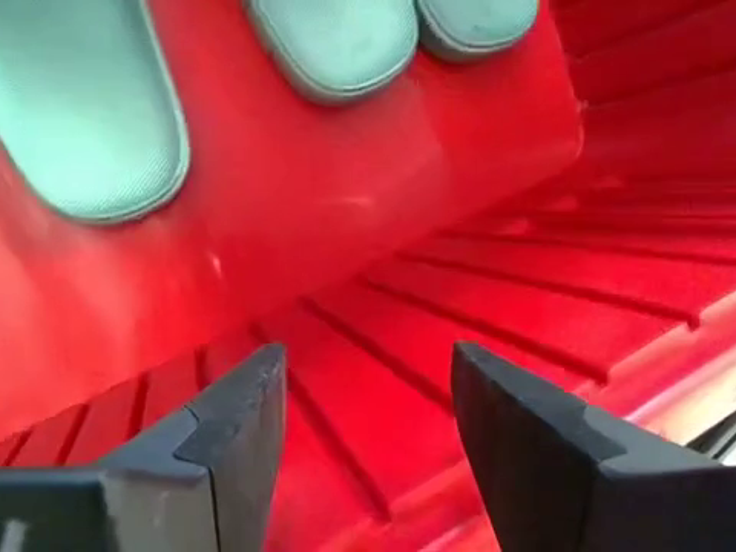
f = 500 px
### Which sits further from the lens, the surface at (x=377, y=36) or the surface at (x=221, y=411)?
surface at (x=377, y=36)

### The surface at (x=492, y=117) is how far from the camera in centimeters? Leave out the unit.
31.2

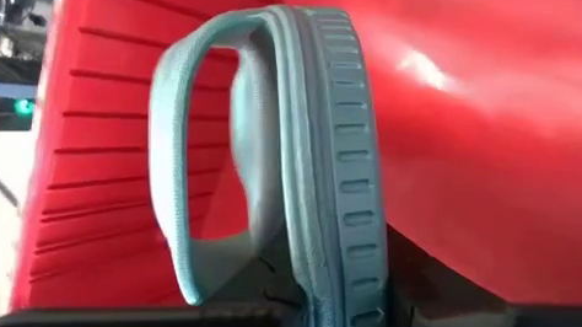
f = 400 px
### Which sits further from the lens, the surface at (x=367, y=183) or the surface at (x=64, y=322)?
surface at (x=367, y=183)

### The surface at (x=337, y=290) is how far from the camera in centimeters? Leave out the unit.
6.3

